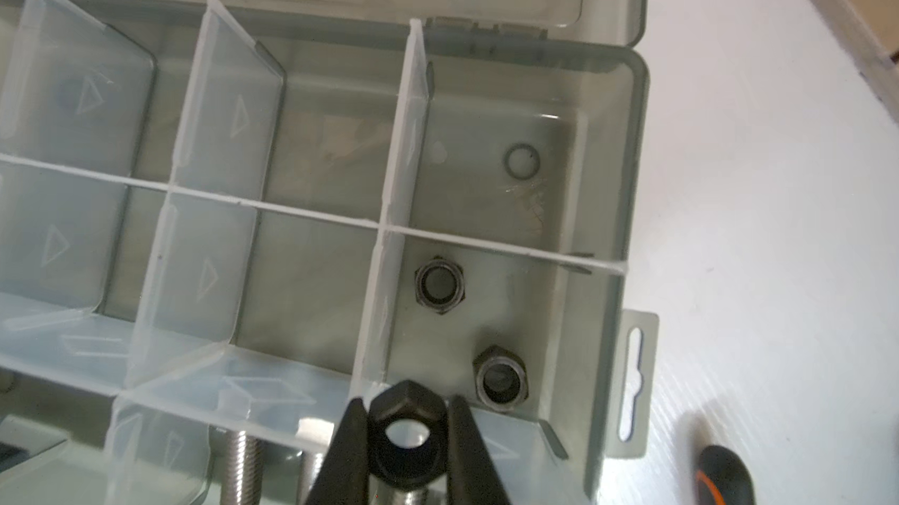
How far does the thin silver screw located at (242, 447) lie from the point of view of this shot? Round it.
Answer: roughly 14 cm
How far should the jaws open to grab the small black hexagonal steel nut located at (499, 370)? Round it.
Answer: roughly 2 cm
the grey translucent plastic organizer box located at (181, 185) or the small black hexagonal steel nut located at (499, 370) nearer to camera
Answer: the grey translucent plastic organizer box
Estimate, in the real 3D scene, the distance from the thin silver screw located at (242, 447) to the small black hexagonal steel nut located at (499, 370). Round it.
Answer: roughly 11 cm
